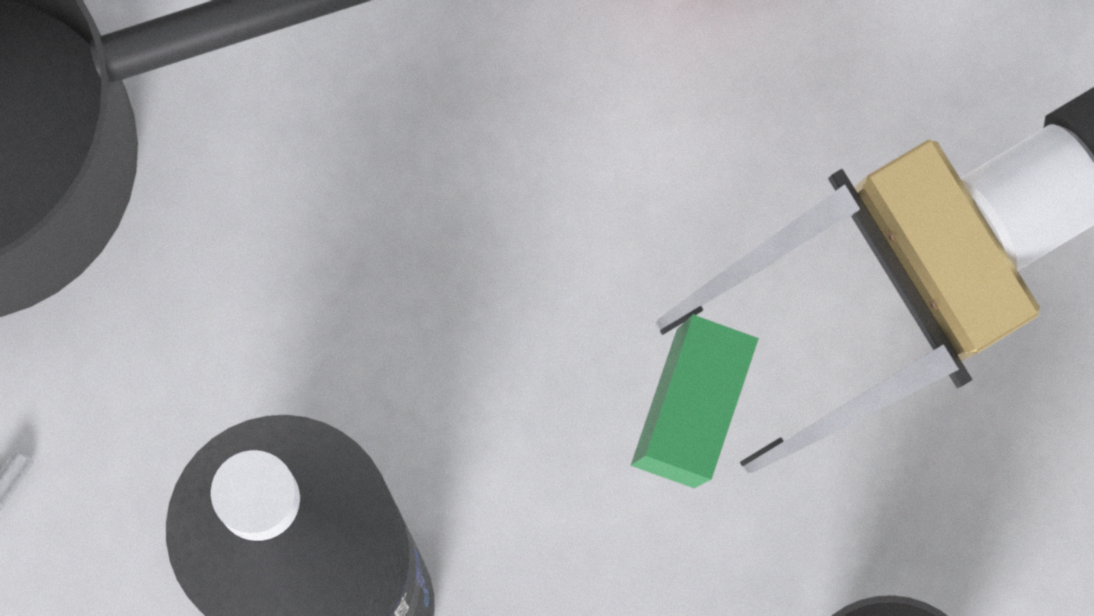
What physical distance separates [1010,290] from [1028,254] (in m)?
0.021

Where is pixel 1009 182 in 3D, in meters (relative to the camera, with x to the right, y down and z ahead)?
(0.198, -0.054, 1.225)

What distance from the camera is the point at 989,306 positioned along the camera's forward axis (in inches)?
47.92

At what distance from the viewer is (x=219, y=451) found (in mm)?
1083

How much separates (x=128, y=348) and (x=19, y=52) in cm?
15.8

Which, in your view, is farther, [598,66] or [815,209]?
[598,66]

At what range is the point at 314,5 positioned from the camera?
127.7cm

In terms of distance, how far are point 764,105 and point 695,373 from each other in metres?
0.221

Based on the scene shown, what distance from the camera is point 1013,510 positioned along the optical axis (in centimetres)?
132.4

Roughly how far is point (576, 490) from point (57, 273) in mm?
263

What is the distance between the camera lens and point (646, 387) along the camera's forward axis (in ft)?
4.406

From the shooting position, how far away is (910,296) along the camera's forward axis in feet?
4.035

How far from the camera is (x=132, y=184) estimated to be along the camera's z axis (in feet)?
4.497

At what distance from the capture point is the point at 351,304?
1357 mm

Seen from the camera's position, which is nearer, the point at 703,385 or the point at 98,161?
the point at 703,385

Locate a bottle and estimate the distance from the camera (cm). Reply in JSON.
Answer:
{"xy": [291, 527], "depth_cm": 103.7}

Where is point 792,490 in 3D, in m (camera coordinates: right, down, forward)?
(0.114, 0.085, 1.329)

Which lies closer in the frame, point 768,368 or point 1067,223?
point 1067,223
